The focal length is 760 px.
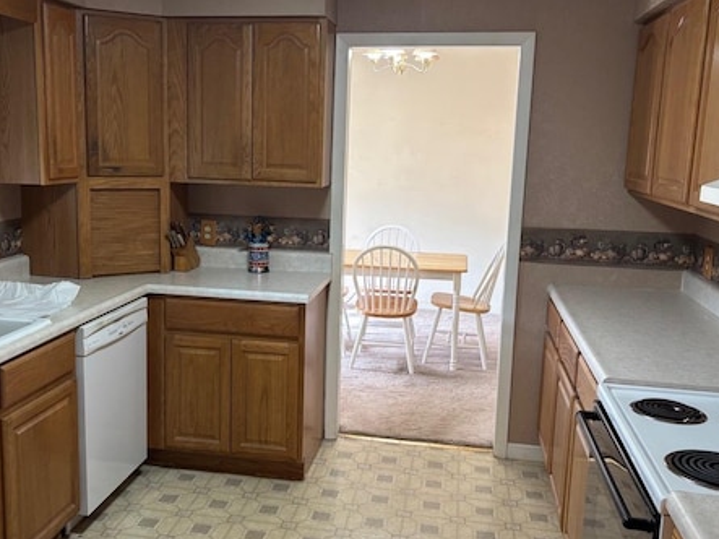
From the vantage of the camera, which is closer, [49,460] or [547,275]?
[49,460]

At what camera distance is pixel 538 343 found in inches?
147

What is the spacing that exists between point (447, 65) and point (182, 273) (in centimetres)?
385

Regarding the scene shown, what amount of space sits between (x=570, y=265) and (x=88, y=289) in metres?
2.20

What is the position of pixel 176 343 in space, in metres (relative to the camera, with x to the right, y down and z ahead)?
(-0.82, 0.33, 3.35)

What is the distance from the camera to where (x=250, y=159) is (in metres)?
3.48

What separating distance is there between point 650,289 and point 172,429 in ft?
7.48

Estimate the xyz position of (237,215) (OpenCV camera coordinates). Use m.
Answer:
(-0.62, -0.28, 3.85)

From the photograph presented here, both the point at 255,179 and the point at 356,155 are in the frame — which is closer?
the point at 255,179

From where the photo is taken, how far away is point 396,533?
3010mm

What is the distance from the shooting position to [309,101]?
3410 mm

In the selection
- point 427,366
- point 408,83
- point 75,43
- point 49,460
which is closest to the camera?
point 49,460

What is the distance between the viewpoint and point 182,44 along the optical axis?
3435mm

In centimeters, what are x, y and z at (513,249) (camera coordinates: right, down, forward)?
(73, -10, 367)

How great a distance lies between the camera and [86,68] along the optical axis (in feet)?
10.7

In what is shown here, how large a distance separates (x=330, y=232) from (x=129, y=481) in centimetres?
151

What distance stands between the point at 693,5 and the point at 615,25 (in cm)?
81

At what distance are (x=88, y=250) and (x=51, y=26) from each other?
972 mm

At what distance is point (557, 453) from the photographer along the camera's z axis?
3.12m

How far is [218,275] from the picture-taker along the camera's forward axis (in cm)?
363

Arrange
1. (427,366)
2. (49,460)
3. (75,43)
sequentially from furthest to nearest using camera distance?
(427,366) → (75,43) → (49,460)

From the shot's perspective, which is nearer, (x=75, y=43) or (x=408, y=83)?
(x=75, y=43)

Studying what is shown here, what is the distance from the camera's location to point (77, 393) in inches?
109
